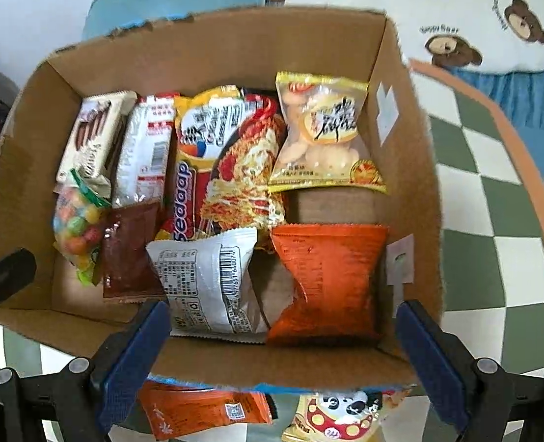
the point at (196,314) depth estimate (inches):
7.9
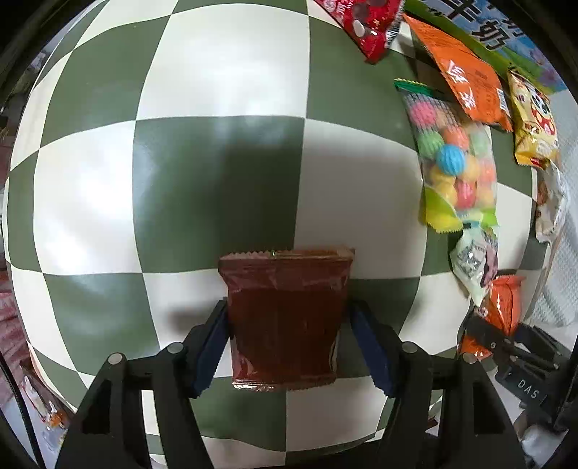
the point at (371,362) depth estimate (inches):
2.7
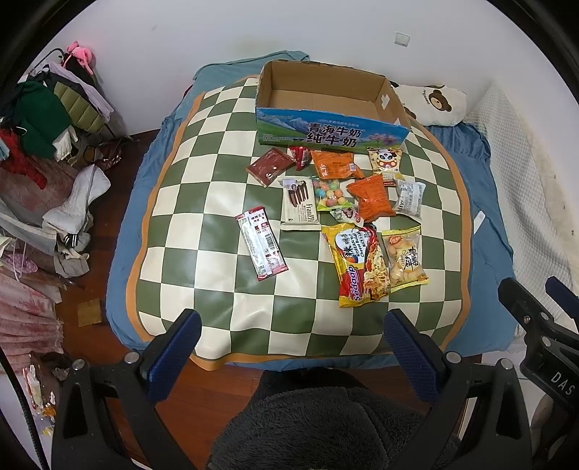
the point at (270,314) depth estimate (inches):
16.0
